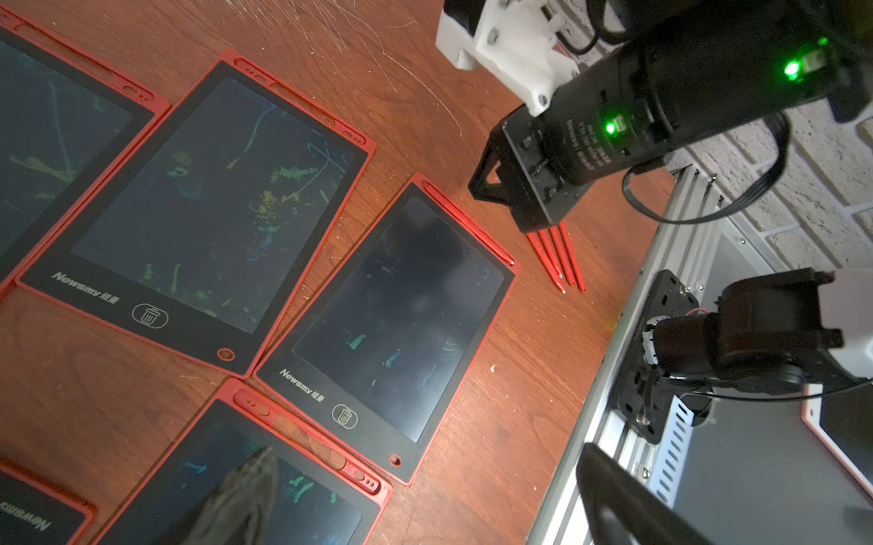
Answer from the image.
[request] Going 10 cm along the direction the fingers point: short of the red stylus @ column 467, row 221 still? Return JSON.
[reply] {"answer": true}
[request] What lateral offset separates the red stylus @ column 467, row 221 from the gripper's fingertips? Measure in cm. Return JSON. Use signs: + is left.
[reply] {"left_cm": -3.7}
